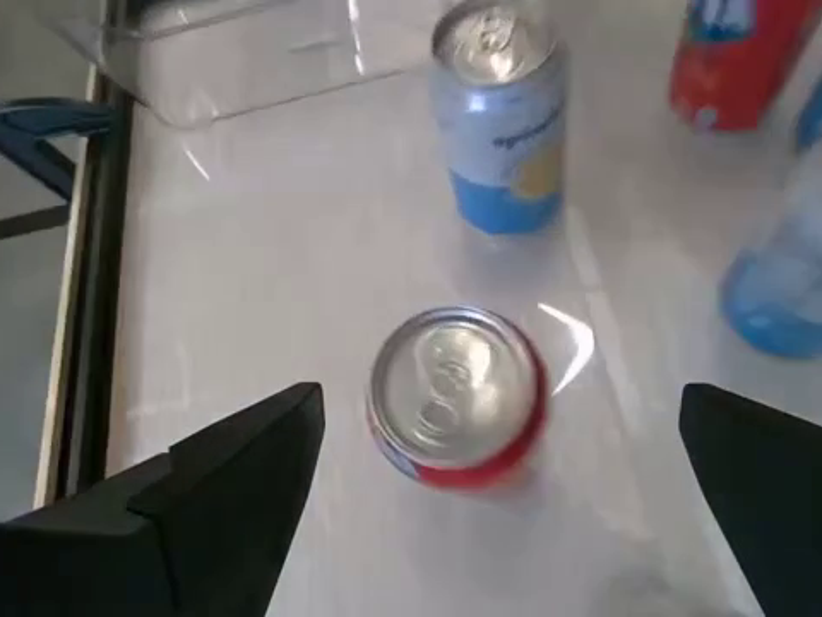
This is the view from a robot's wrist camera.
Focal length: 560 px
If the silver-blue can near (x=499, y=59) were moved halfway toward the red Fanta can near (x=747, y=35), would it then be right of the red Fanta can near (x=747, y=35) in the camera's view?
no
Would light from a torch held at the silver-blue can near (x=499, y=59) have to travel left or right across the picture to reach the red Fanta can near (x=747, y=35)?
right
